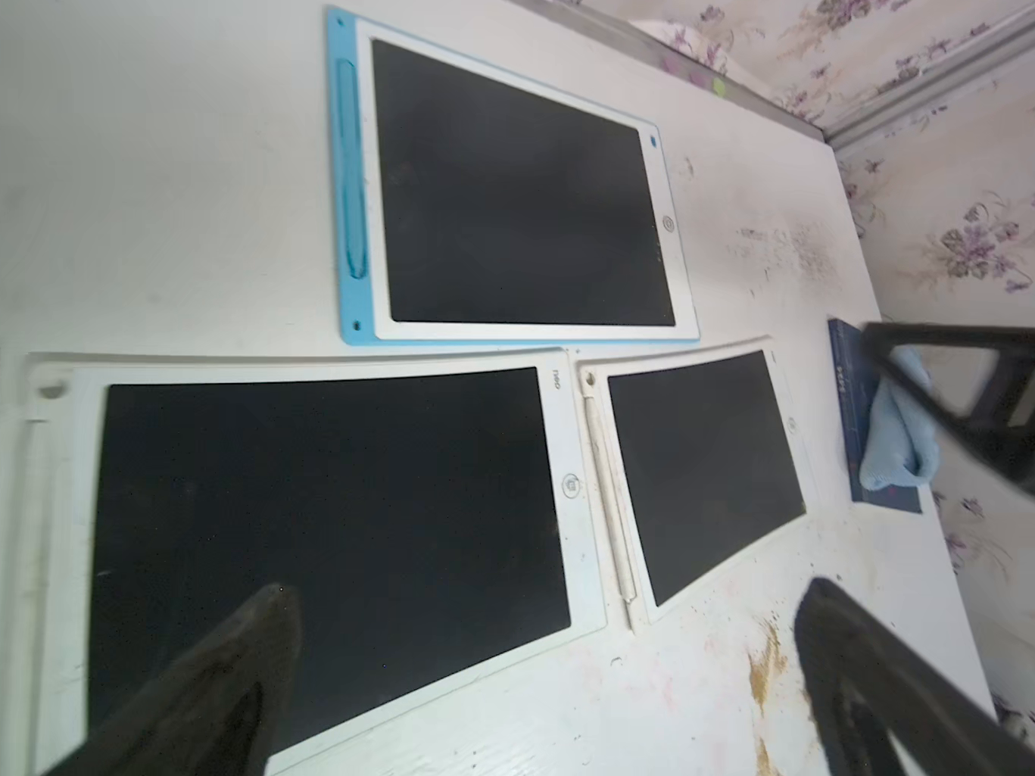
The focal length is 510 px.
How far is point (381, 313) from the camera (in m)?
0.27
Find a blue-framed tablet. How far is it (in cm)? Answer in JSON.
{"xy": [515, 185], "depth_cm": 34.7}
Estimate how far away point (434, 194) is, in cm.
30.7
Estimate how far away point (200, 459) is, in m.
0.21
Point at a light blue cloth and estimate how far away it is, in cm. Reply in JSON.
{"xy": [894, 437], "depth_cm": 50.8}
